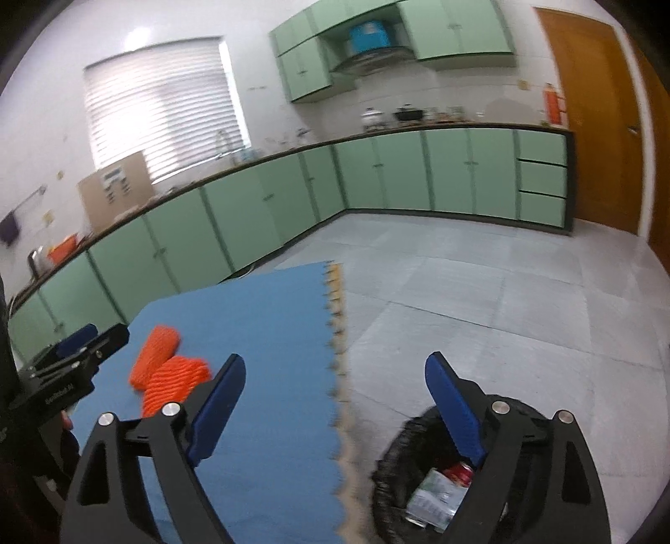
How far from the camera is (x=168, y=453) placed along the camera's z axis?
0.155 feet

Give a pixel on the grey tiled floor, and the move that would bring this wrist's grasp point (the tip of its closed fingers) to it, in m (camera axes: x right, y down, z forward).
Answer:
(482, 302), offset (0.663, 0.042, 0.899)

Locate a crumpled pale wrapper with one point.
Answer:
[436, 498]

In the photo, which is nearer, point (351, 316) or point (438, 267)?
point (351, 316)

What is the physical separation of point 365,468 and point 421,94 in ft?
9.013

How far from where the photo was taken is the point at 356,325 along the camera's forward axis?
1.117m

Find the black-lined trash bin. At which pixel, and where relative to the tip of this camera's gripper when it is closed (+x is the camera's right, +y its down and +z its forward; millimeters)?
(397, 459), offset (100, 252, 216)

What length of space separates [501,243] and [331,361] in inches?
62.40

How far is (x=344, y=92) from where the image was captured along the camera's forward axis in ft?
7.533

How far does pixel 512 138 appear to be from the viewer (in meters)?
1.222

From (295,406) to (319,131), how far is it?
319.7 cm

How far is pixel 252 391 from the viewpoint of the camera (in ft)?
0.910

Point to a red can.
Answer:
(461, 469)

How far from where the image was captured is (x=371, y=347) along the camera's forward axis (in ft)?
3.234

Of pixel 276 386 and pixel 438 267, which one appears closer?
pixel 276 386

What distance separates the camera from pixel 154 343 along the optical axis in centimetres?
35.5

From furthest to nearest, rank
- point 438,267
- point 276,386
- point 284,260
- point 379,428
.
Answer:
point 284,260, point 438,267, point 379,428, point 276,386

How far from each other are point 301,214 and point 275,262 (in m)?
0.509

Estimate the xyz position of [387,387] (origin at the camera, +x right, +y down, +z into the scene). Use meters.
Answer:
(0.174, 0.346, 0.807)

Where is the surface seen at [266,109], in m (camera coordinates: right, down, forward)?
(-0.719, -1.837, 2.163)

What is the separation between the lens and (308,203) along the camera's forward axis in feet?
7.164
